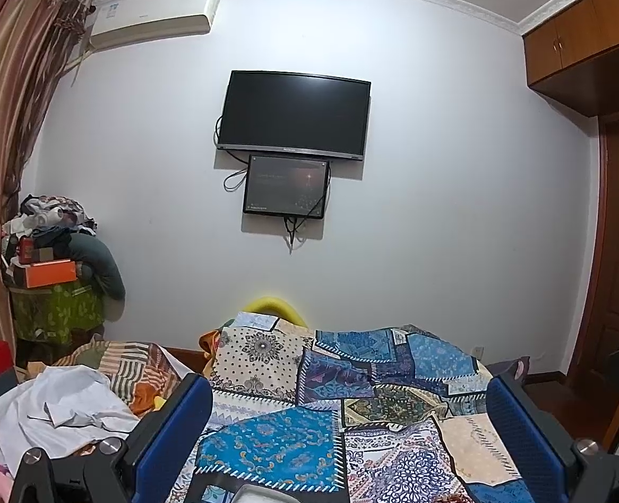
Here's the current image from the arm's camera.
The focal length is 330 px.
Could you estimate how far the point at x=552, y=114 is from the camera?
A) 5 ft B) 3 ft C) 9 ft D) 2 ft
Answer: A
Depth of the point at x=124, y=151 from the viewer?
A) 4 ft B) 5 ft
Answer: B
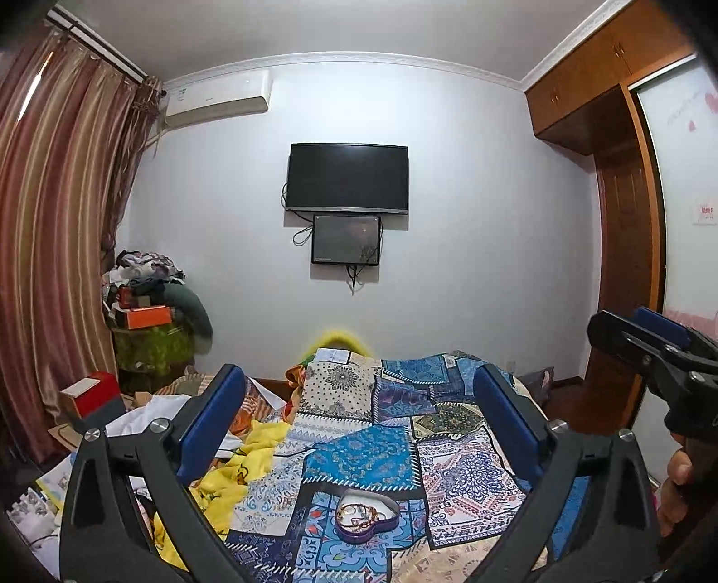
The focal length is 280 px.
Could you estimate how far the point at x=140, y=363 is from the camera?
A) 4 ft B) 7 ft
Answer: A
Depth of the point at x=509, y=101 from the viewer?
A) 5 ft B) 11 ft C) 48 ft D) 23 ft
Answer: A
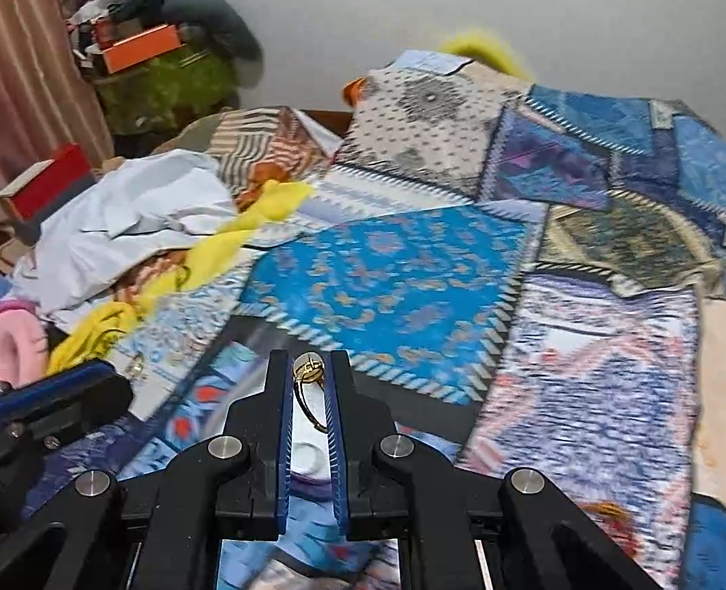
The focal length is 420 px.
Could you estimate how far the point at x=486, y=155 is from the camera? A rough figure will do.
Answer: 2 ft
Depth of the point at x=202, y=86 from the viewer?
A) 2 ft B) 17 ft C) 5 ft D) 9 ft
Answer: C
